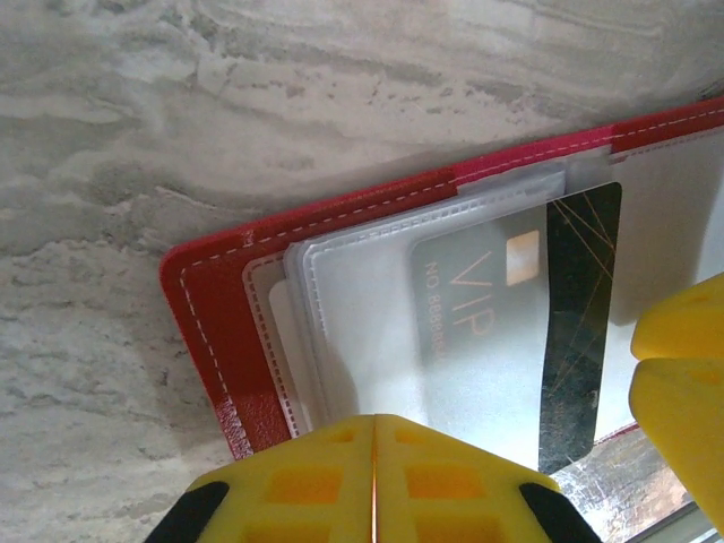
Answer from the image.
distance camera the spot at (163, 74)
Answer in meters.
Around 0.068m.
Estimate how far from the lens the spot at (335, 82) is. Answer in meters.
Around 0.078m.
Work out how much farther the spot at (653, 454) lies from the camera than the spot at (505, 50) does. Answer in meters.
Around 0.091m.
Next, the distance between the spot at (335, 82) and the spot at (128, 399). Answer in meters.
Around 0.071m.
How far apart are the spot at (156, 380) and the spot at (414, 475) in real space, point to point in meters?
Around 0.052m.
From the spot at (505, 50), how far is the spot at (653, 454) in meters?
Around 0.173m.
